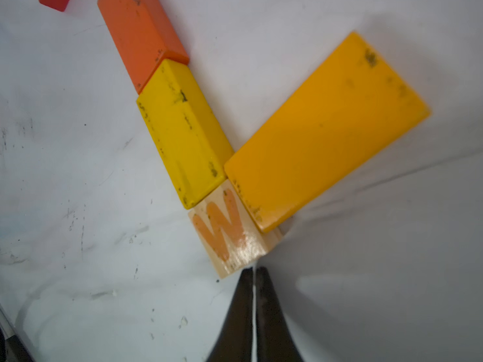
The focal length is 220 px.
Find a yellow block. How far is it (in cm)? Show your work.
Location: (355, 106)
Endpoints: (291, 95), (347, 173)
Span in the image = sqrt((347 - 291)^2 + (173 - 95)^2) = 96 px
Real span ≈ 2.7 cm
Depth = focal length * real span / span in the image = 220 * 2.7 / 96 = 6.2 cm
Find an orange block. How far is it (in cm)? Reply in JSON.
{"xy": [143, 34], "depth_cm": 10.0}
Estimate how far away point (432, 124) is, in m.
0.064
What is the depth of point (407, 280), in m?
0.071
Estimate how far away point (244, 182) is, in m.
0.079
